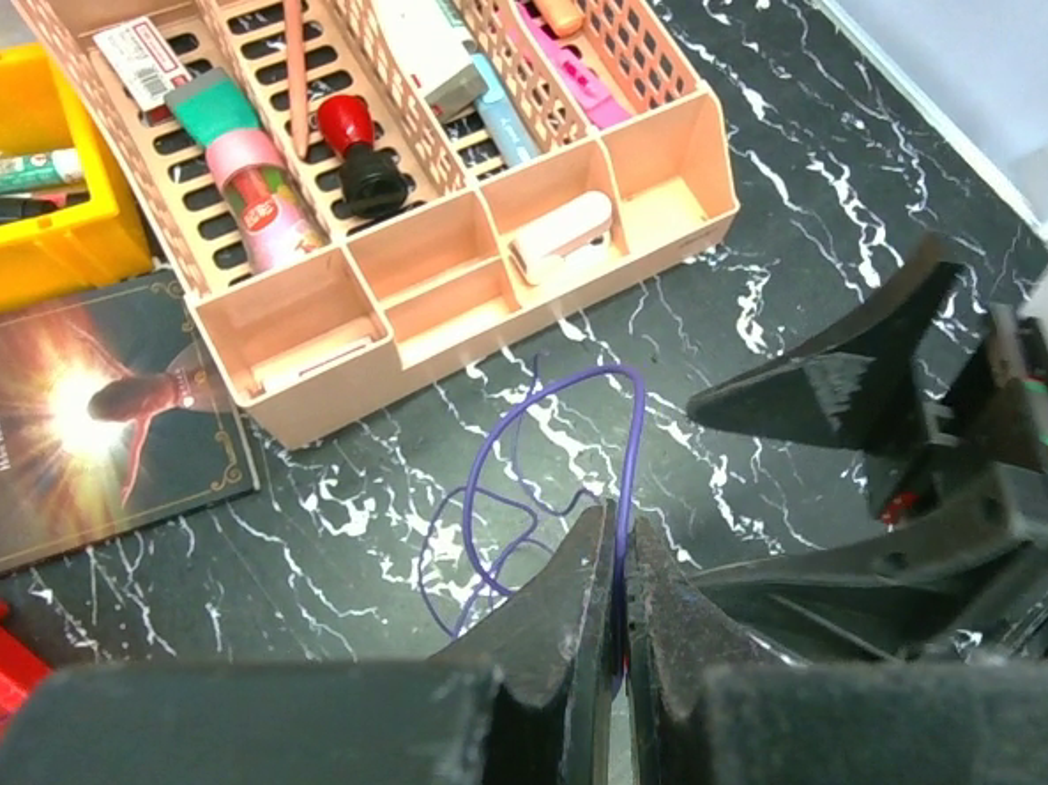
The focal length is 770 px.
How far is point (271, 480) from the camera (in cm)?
45.5
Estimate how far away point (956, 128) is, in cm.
61.6
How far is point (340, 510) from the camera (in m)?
0.456
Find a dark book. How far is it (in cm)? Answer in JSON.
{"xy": [68, 425], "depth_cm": 43.6}
